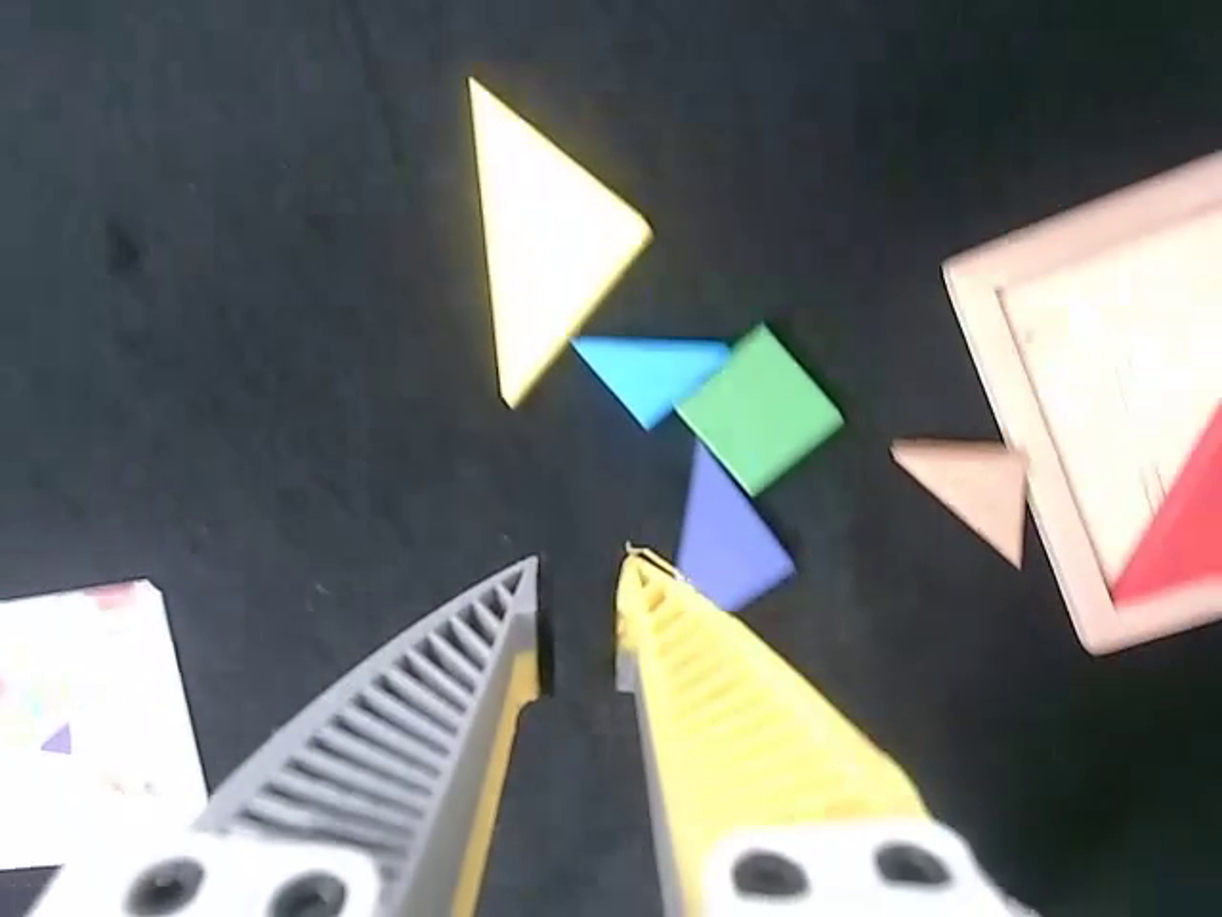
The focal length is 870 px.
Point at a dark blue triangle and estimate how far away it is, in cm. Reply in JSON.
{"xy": [730, 537], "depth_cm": 25.8}
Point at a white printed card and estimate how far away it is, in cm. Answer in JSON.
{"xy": [86, 717], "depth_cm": 31.4}
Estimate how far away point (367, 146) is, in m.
0.271
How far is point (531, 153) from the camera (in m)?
0.263
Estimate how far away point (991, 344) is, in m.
0.243
